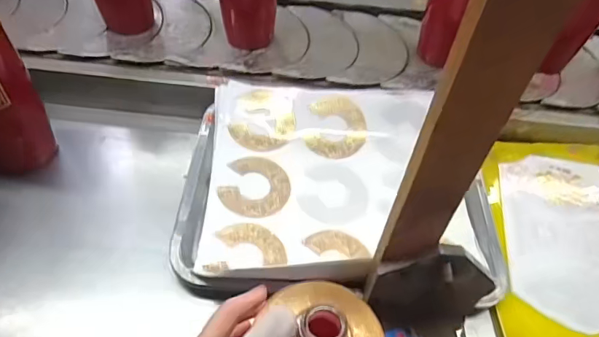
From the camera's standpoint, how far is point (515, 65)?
0.21 meters

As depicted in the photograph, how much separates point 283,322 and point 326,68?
470 millimetres

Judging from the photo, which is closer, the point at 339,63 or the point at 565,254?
the point at 565,254

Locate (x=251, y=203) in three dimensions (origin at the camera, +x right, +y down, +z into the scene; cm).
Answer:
(-5.5, 4.0, 50.2)

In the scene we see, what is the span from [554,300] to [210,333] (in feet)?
1.21

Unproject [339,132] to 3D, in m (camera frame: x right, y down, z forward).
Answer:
(0.053, -0.047, 0.571)

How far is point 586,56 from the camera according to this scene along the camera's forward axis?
692 millimetres

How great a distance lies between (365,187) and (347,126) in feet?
0.31

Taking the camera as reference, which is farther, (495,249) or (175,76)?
(175,76)

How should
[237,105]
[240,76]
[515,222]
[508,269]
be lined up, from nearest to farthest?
1. [508,269]
2. [515,222]
3. [237,105]
4. [240,76]

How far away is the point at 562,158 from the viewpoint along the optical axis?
1.916ft

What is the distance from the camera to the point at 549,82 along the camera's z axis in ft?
2.15

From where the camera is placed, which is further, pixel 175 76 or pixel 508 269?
pixel 175 76

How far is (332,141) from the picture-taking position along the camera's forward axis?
56.7cm

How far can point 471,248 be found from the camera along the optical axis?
489mm

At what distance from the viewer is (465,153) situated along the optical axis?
0.27 m

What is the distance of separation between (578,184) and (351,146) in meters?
0.29

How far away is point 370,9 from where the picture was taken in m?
0.73

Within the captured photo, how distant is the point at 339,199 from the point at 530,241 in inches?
8.64

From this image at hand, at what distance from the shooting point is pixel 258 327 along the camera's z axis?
9.26 inches

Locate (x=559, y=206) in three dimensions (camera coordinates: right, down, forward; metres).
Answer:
(0.314, 0.045, 0.529)

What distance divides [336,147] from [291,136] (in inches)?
2.36

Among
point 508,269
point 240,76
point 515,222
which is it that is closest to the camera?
point 508,269
